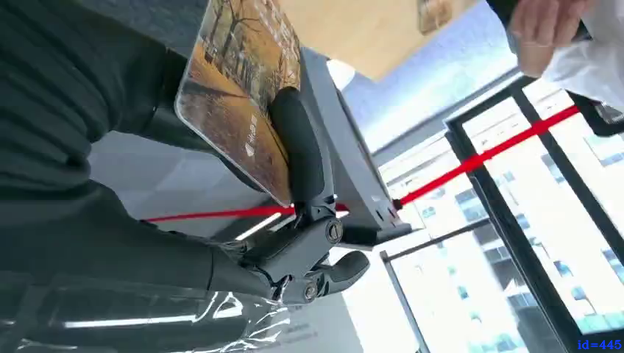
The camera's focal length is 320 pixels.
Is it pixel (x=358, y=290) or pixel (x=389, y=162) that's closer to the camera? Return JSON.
{"result": "pixel (x=358, y=290)"}
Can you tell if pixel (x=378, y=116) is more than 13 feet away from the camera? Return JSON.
{"result": false}
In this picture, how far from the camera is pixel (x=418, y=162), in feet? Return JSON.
{"result_ft": 12.1}
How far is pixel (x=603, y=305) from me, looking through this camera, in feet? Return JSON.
{"result_ft": 8.6}
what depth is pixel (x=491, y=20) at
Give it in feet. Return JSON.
{"result_ft": 6.8}
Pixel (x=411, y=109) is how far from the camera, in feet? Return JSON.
{"result_ft": 9.6}
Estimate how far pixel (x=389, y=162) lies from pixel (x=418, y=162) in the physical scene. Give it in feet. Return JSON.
{"result_ft": 1.1}
